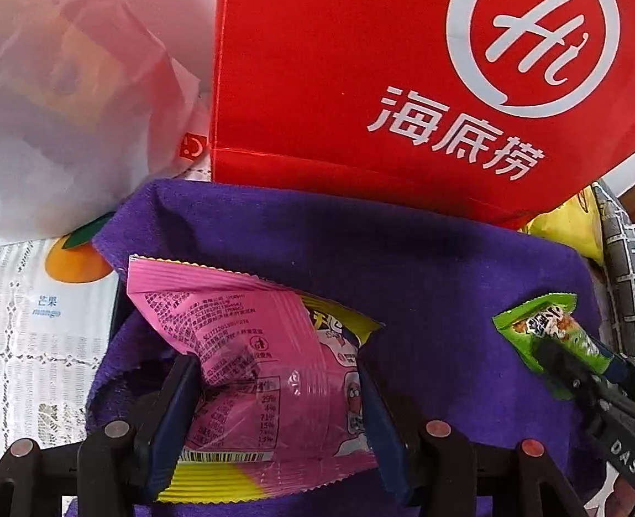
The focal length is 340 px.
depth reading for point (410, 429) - 0.074 m
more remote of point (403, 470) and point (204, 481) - point (204, 481)
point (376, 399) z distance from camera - 0.087 m
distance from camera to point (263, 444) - 0.092 m
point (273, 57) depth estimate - 0.104 m
